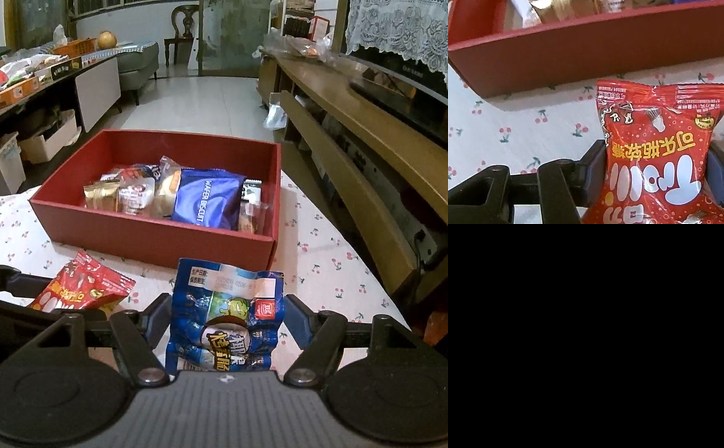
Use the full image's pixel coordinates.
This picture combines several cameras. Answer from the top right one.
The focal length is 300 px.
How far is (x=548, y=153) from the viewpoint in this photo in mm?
228

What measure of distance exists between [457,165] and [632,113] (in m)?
0.162

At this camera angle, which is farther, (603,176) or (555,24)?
(555,24)

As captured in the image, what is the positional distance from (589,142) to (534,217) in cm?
6.9

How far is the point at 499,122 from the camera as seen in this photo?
9.71 inches

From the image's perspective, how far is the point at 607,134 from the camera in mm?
154

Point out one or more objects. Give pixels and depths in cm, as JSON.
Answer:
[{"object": "red box", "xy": [618, 49], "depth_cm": 21.7}, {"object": "red snack bag", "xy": [659, 154], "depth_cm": 14.1}, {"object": "gold packet", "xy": [561, 0], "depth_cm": 21.2}]

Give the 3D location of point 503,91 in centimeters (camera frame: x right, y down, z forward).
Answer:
(-7.2, -1.6, 25.3)

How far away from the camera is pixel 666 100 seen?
0.499ft

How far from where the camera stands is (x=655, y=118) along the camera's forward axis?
15.0cm

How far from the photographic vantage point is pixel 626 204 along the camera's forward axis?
0.446ft

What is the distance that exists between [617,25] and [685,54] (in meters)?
0.070

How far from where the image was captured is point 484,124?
249 millimetres

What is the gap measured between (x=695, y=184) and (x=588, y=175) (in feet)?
0.170

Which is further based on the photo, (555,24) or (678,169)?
(555,24)

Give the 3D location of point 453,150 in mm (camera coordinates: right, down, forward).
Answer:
(-115, 34, 242)

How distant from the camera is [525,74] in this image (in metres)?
0.233

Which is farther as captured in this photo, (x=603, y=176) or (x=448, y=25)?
(x=448, y=25)
